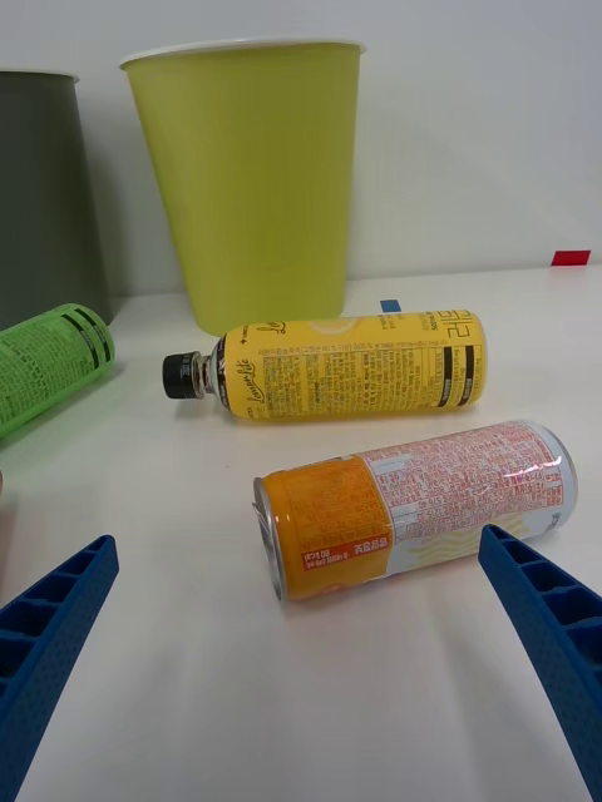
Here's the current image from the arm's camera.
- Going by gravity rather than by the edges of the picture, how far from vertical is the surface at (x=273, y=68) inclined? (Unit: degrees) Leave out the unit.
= 13
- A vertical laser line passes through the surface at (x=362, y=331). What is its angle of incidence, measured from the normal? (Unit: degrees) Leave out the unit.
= 21
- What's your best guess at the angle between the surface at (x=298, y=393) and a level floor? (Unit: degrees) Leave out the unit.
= 88
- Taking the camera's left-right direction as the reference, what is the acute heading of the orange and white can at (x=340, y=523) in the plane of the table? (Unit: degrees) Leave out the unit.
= 15
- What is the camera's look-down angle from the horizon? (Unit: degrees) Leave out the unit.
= 30
